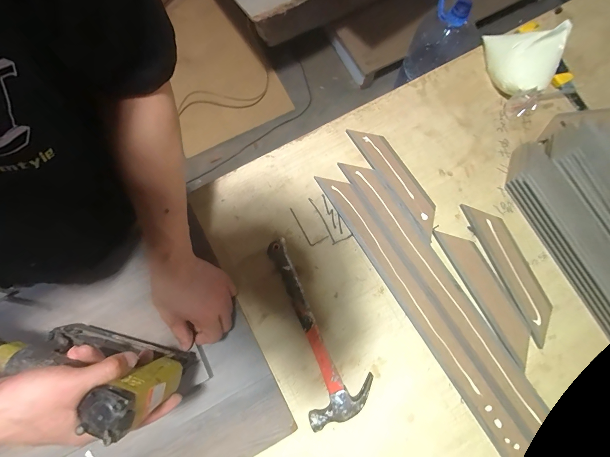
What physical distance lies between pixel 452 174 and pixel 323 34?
126.3cm

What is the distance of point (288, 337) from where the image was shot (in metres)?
0.422

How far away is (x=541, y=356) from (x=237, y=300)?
0.456m

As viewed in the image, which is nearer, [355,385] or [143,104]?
[143,104]

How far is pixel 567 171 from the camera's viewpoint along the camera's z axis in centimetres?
42.6

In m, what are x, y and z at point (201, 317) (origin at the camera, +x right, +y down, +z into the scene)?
(-0.130, 0.112, 0.360)

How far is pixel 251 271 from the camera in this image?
1.473ft

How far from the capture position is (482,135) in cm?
49.5

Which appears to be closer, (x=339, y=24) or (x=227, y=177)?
(x=227, y=177)

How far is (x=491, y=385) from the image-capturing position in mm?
405

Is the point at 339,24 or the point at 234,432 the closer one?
the point at 234,432

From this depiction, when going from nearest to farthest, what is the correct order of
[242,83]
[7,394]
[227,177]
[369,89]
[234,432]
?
[7,394] → [234,432] → [227,177] → [369,89] → [242,83]

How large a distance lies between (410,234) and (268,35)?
4.050 feet

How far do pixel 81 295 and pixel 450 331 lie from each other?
1.798 ft

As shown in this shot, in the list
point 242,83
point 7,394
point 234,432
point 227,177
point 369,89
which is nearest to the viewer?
point 7,394

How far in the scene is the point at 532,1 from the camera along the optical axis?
4.544 ft

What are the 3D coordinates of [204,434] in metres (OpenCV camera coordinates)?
(-0.140, 0.288, 0.401)

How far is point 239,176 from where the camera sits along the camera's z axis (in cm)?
48.3

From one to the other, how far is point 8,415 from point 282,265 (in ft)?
0.993

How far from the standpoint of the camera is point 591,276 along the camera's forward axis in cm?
42.8

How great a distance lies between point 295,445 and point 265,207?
1.139 ft

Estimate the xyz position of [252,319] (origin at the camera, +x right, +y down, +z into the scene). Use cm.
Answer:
(-7.9, 13.6, 43.2)

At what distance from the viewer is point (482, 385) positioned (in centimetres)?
40.7
